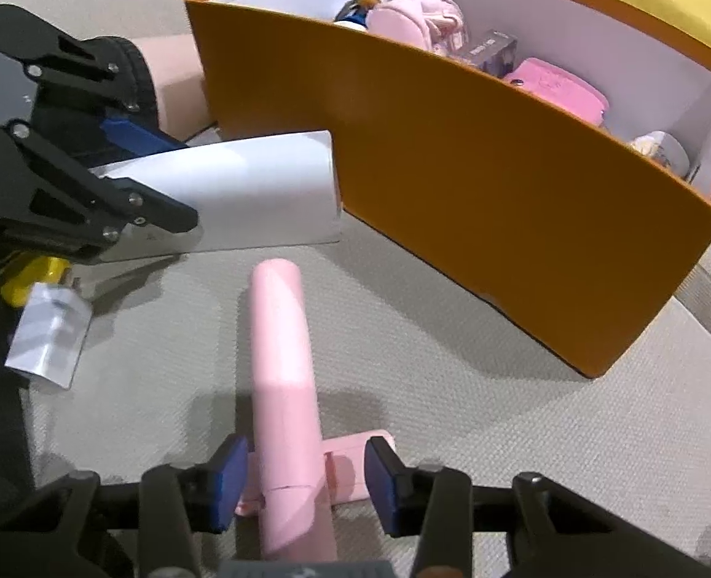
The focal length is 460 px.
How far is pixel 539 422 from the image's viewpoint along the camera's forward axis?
164 mm

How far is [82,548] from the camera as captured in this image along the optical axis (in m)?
0.05

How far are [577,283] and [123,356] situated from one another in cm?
19.6

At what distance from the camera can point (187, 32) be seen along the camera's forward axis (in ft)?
1.11

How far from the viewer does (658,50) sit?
0.22 meters

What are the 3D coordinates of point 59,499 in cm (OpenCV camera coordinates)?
(-5.5, 3.8, 6.6)

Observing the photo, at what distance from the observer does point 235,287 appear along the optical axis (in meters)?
0.21

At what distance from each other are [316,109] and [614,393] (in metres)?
0.18

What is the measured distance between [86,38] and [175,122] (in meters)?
0.13

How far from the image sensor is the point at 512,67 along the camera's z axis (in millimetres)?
290

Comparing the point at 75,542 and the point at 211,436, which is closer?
the point at 75,542

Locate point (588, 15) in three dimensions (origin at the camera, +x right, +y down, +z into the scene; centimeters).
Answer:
(15.7, -18.6, 23.7)

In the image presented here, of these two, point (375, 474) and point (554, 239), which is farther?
point (554, 239)

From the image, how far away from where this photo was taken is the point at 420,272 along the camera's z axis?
0.697 feet

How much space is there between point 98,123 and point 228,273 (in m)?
0.10

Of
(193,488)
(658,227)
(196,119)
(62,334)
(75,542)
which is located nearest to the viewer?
(75,542)

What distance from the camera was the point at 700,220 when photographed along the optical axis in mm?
105

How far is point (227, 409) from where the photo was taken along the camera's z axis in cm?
17.6

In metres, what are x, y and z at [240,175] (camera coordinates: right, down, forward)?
(-0.047, -0.049, 0.186)

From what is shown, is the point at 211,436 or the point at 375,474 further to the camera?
the point at 211,436

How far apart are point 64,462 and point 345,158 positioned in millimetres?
190

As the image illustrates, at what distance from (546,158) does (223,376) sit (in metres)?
0.15

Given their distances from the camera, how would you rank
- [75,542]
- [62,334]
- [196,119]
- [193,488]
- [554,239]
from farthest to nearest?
[196,119]
[62,334]
[554,239]
[193,488]
[75,542]
